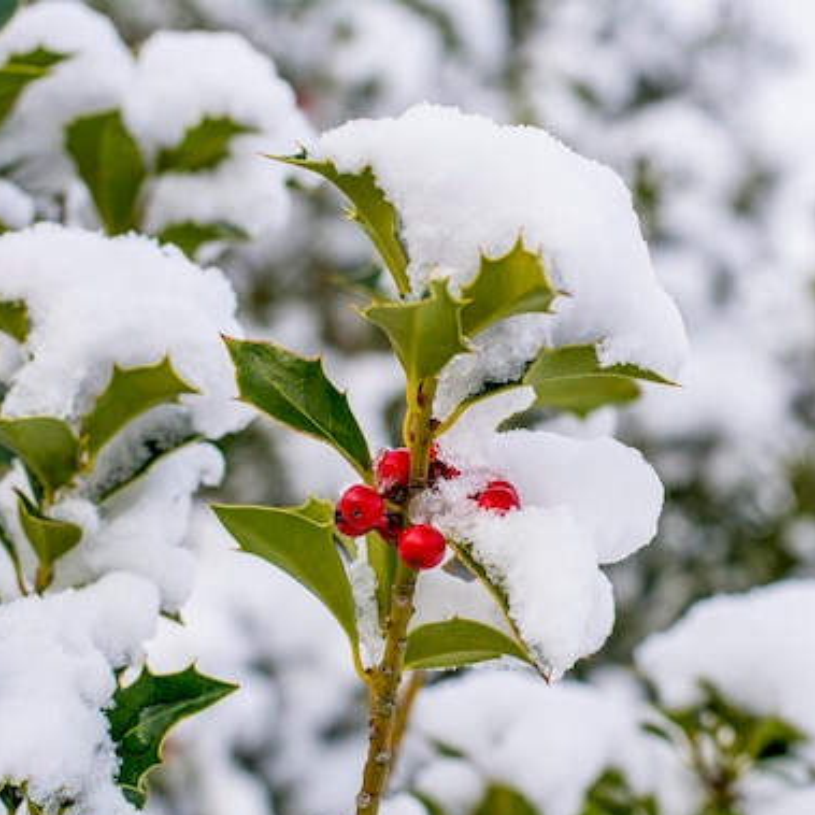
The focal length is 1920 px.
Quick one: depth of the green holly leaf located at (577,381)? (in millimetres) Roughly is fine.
409

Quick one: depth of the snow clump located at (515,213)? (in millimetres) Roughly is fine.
370

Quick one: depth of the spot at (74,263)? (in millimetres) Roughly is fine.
463

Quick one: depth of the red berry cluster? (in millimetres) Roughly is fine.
376

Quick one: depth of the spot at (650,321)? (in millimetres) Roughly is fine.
374

